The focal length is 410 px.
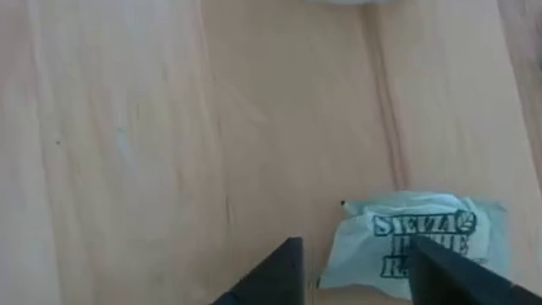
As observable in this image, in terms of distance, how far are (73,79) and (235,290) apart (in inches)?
3.05

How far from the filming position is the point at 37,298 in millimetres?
107

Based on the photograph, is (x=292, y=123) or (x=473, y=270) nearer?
(x=473, y=270)

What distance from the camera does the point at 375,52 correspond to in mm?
123

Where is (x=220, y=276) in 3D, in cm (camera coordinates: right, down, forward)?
(-1.3, 3.3, 10.9)

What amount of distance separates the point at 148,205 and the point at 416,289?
72mm

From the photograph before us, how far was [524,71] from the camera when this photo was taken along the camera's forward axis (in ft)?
0.406

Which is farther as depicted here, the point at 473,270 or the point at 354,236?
the point at 354,236

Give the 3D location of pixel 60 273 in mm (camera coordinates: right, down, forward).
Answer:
(-53, 31, 108)

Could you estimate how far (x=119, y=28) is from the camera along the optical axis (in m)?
0.121

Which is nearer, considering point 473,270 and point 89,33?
point 473,270

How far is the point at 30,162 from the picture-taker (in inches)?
4.45

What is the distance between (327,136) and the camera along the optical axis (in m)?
0.117

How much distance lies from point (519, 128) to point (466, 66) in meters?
0.025

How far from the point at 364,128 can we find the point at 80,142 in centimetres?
7.8

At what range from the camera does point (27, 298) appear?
0.107 meters

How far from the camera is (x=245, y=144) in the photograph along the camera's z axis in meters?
0.116

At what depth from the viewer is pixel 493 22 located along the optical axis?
126 millimetres

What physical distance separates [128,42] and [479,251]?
114 mm

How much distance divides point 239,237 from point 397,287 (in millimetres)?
45

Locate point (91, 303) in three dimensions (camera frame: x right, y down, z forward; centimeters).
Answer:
(-4.5, 3.8, 10.7)
